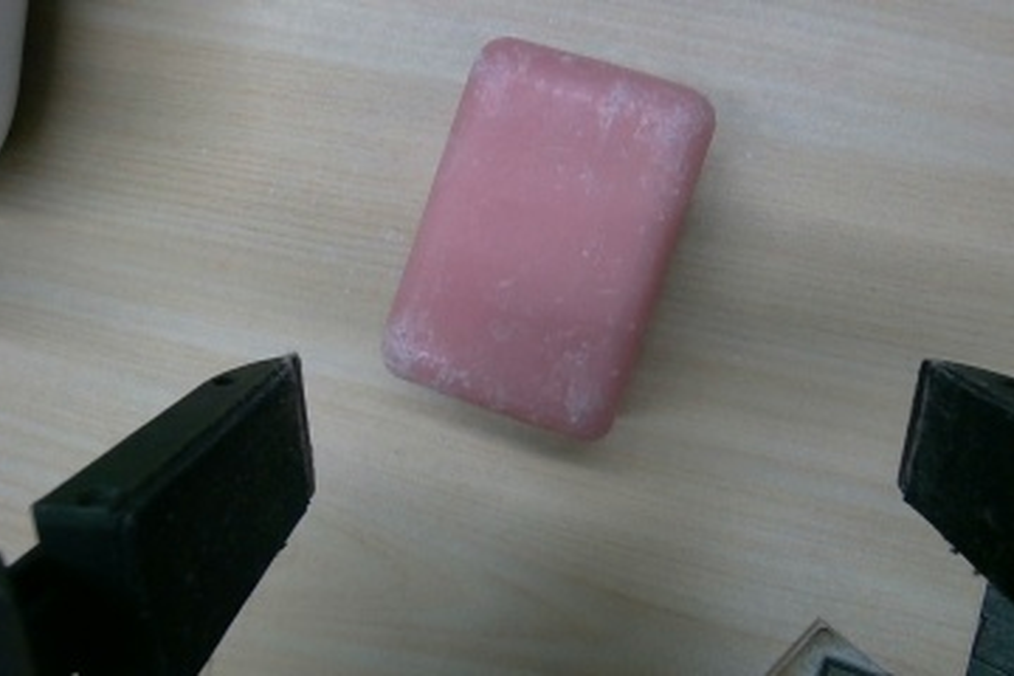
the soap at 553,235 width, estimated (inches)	2
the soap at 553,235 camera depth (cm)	13
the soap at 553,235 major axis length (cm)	8
